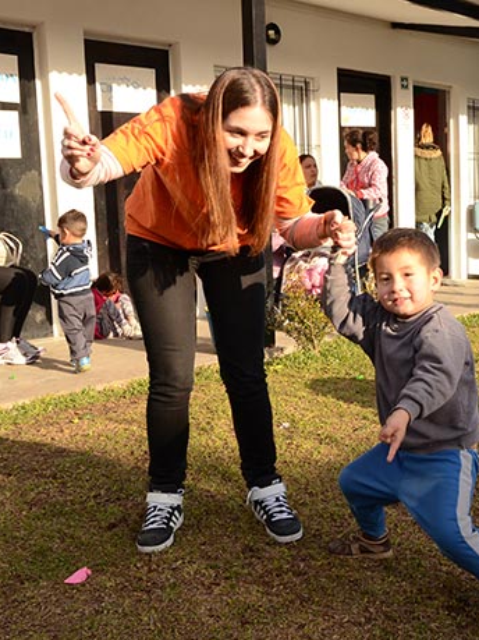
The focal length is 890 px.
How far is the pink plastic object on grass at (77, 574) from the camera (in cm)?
305.9
